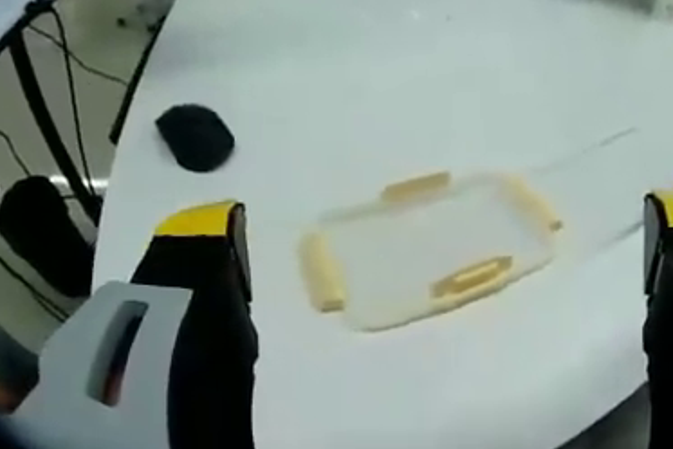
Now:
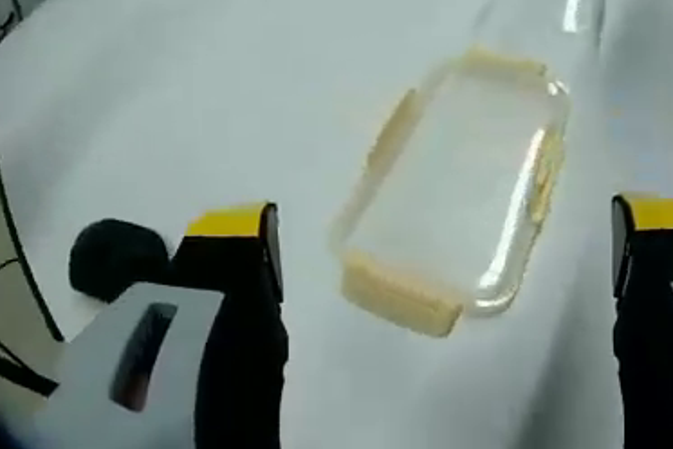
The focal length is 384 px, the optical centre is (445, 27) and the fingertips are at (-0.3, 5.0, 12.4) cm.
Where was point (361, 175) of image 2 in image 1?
[374, 201]
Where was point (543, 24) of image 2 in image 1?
[594, 196]
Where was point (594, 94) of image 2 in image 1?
[577, 268]
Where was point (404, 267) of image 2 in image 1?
[340, 261]
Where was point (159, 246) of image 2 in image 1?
[225, 142]
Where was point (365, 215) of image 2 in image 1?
[352, 220]
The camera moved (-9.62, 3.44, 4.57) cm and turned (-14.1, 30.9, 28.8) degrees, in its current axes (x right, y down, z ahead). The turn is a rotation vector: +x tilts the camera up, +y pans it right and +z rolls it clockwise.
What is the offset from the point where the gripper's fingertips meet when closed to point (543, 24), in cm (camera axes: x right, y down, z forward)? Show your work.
Same point in image 1: (594, 196)
Lens distortion: too large to triangulate
Depth ≈ 34.3 cm
Right of the camera ≈ 9.0 cm
Down from the camera ≈ -0.3 cm
From the fingertips = (right, down, depth) - fingertips = (9.0, -0.3, 34.3) - (-0.3, 5.0, 12.4) = (9.3, -5.3, 21.9) cm
If I closed now, would that point be between the fingertips? no
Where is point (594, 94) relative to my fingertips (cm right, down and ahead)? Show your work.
Same point in image 1: (577, 268)
Lens distortion: too large to triangulate
Depth ≈ 27.3 cm
Right of the camera ≈ 11.3 cm
Down from the camera ≈ 5.1 cm
From the fingertips = (right, down, depth) - fingertips = (11.3, 5.1, 27.3) - (-0.3, 5.0, 12.4) = (11.6, 0.1, 14.9) cm
If I closed now, would that point be between the fingertips? no
